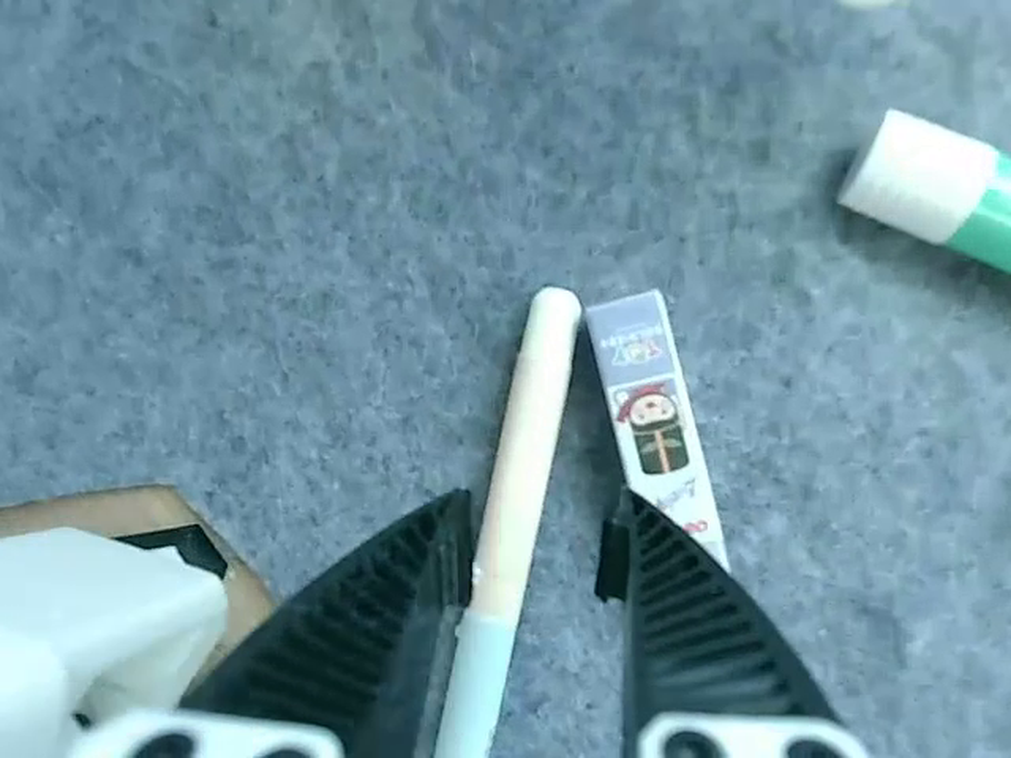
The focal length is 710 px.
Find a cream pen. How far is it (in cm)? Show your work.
Location: (509, 452)
Edges: (484, 519), (538, 531)
Size in pixels = √((538 − 484)² + (531 − 519)²) = 55 px
Actual size ≈ 1.2 cm
Depth = focal length × actual size ÷ size in pixels = 710 × 1.2 ÷ 55 = 15.5 cm
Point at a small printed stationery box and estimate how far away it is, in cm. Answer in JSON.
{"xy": [651, 411], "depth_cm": 14.6}
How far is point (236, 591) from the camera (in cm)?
17.2
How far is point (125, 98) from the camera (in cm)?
18.8
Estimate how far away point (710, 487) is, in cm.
14.3
